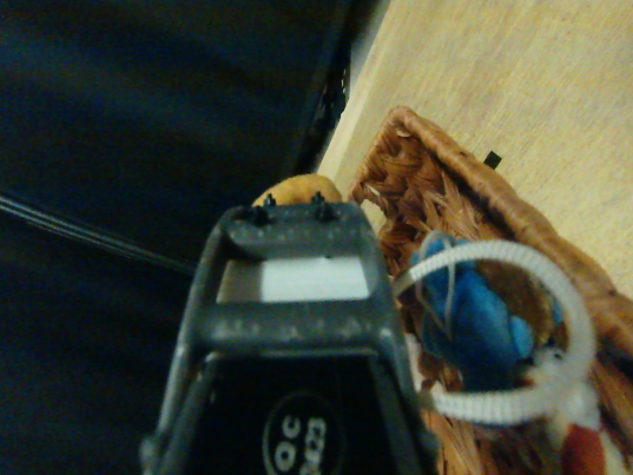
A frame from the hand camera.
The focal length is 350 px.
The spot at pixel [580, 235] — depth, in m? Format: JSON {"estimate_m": 0.184}
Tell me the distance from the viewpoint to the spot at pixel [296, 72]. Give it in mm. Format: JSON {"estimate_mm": 477}
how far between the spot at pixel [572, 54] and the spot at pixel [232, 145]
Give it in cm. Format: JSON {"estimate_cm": 40.1}
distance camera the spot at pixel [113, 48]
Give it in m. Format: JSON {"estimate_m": 0.415}
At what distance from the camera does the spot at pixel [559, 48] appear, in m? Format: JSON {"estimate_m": 0.214}
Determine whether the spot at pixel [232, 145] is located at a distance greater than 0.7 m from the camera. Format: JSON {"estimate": false}
